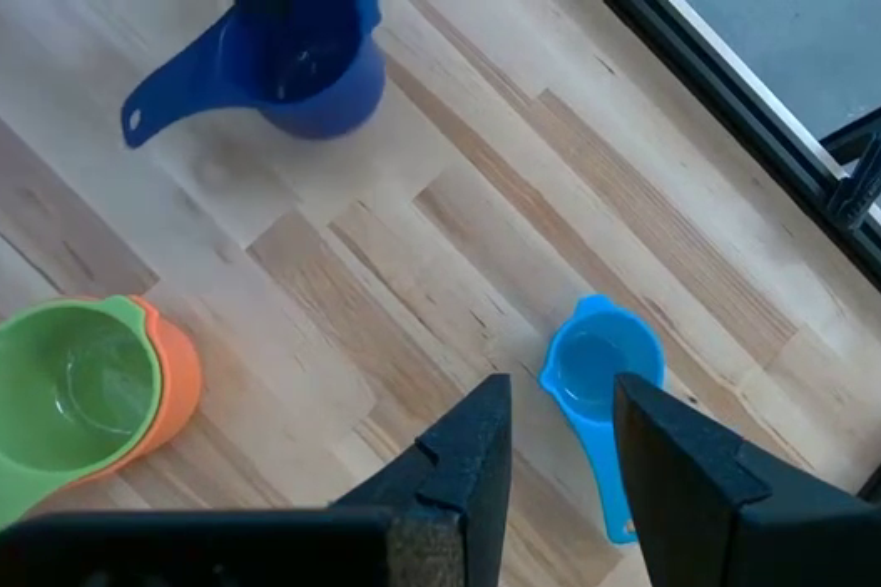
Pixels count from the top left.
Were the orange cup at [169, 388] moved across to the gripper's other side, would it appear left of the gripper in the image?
no
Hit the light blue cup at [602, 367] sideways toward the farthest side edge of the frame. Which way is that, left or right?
left
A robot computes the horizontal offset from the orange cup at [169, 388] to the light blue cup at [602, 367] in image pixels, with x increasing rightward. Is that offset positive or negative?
positive
